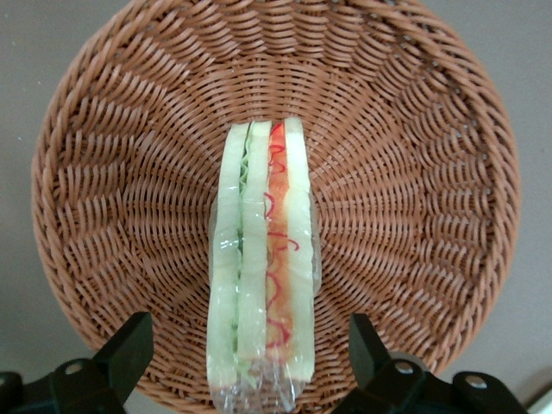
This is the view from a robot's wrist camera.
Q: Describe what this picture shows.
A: A clear-wrapped sandwich with green and orange-red fillings lies in a round woven basket, with two black gripper fingers reaching in from the bottom of the view.
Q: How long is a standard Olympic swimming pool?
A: A standard Olympic swimming pool is 50 metres long.
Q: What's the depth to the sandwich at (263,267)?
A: 6.2 inches
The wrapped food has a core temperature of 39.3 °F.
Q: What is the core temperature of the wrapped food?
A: The core temperature of the wrapped food is 39.3 °F.
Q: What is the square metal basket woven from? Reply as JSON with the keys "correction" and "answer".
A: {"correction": "The basket is round and isn't metal.", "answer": "It looks like brown wicker."}
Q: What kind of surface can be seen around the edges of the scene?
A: It is a plain, smooth grey surface.
